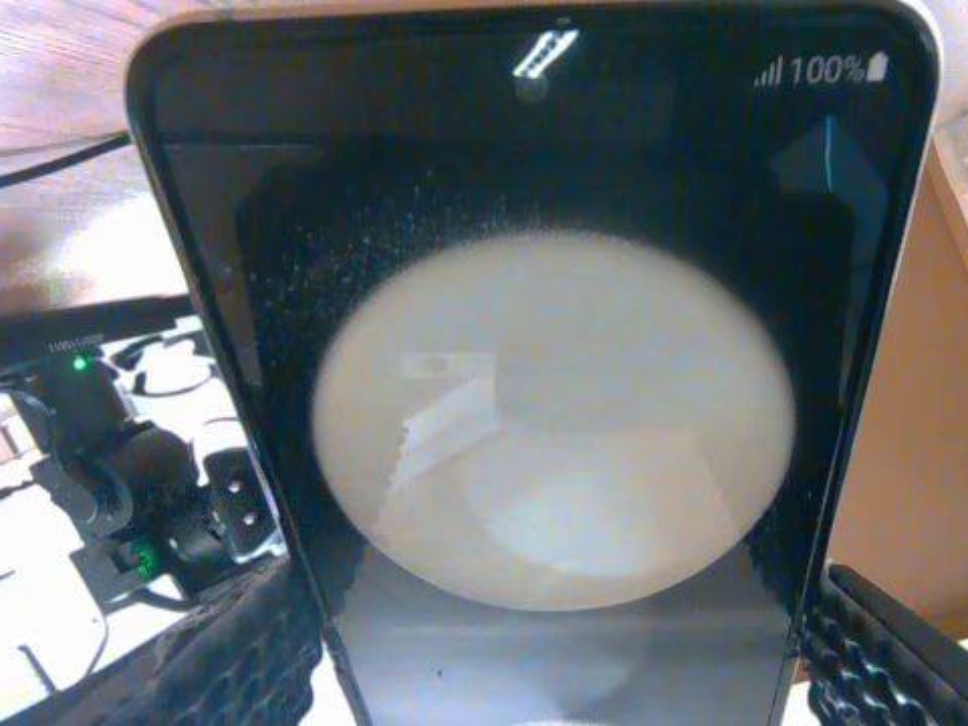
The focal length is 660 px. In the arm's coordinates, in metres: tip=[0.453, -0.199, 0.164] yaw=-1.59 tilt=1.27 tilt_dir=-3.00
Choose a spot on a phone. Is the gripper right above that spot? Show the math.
Phone: at (539, 214)
Spot straight below the gripper: (567, 596)
Offset right in the picture: about 0.020 m (measured parallel to the ground, though from here the point appears left of the landing spot)
Offset up in the picture: about 0.026 m
Picture right, in the arm's axes = (cos(yaw), sin(yaw)) = (cos(-1.59), sin(-1.59)) = (-0.019, -1.000)
Picture up, in the arm's axes = (-sin(yaw), cos(yaw)) = (1.000, -0.019)
Move = offset right * picture right + offset up * picture up = 0.020 * (-0.019, -1.000) + 0.026 * (1.000, -0.019) = (0.026, -0.020) m
New position = tip + move = (0.453, -0.199) + (0.026, -0.020) = (0.479, -0.219) m
Distance to move = sqrt(0.026^2 + (-0.020)^2) = 0.033 m
Lined up (within 0.02 m)? 0.033 >= 0.02, so no
